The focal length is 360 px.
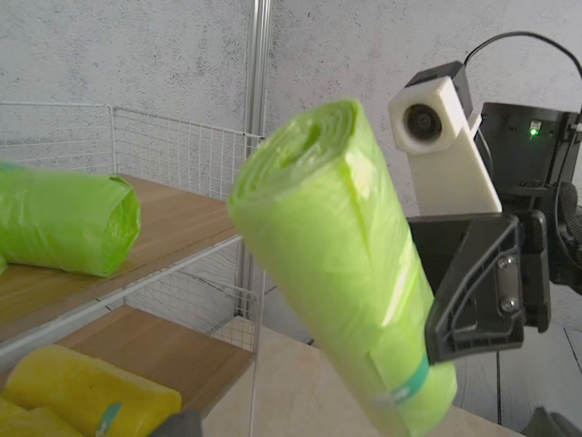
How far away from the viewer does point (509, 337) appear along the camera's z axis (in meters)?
0.16

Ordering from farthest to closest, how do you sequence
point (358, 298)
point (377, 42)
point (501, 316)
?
1. point (377, 42)
2. point (501, 316)
3. point (358, 298)

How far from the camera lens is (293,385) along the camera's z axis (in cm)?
72.2

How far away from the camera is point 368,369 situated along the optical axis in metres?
0.11

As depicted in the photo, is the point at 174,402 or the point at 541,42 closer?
the point at 174,402

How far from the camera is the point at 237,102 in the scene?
784 mm

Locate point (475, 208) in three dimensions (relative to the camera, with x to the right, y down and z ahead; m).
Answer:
(0.103, -0.005, 0.184)

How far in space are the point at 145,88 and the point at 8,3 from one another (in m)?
0.17

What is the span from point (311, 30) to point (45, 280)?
0.66m

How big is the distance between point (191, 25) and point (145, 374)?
0.52 meters

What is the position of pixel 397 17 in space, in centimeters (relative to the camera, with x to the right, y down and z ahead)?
(20.2, -34.7, 64.1)

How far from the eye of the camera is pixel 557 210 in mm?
220

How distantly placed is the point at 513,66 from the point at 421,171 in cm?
53.4

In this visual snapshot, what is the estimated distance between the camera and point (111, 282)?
0.23 metres

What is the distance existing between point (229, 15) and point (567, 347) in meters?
0.89

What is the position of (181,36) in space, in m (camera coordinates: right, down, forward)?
(-0.171, -0.279, 0.632)

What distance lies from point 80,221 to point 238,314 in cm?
75.7

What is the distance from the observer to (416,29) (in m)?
0.63

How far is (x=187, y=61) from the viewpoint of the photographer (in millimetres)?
657

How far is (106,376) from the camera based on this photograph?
12.54 inches

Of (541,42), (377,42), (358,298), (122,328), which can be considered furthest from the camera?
(377,42)

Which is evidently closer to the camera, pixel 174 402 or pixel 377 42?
pixel 174 402

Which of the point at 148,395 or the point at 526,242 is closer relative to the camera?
the point at 526,242
